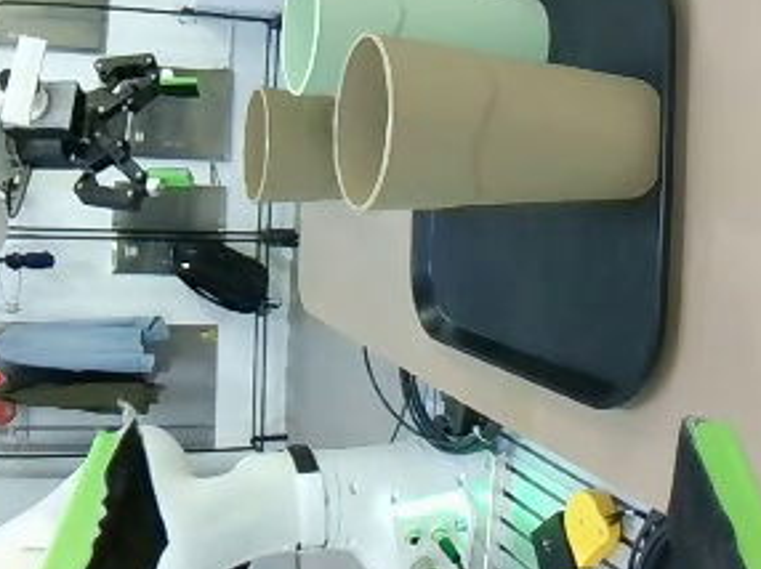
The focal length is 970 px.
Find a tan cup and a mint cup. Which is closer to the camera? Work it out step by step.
Tan cup: at (437, 126), depth ≈ 43.1 cm
Mint cup: at (339, 6), depth ≈ 54.5 cm
Comparison: 43.1 < 54.5
Closer to the camera: tan cup
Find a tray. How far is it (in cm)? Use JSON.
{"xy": [557, 293], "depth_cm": 59.3}
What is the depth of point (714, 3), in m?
0.457
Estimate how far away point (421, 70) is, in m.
0.433
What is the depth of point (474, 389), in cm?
69.6
